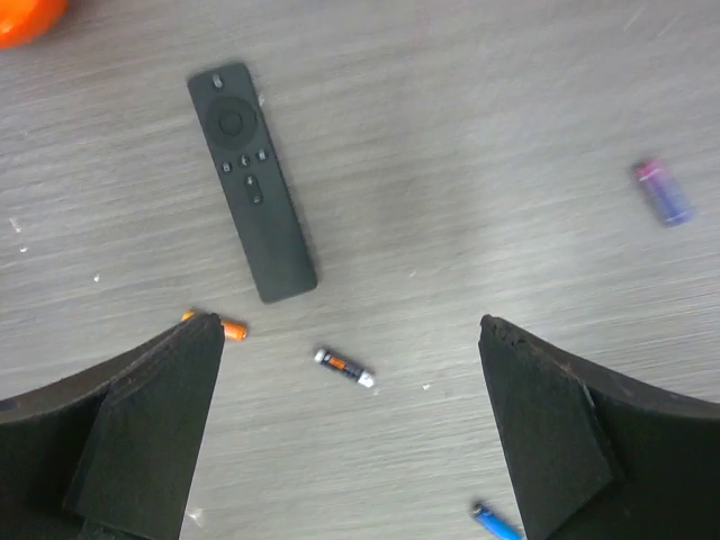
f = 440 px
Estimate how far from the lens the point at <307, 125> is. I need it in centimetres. 28.2 centimetres
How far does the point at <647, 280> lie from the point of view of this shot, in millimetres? 281 millimetres
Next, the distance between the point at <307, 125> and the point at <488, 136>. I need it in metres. 0.115 metres
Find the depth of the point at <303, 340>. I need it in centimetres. 30.2 centimetres
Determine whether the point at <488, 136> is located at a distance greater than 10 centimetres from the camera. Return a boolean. true
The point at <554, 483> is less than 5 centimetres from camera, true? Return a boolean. false
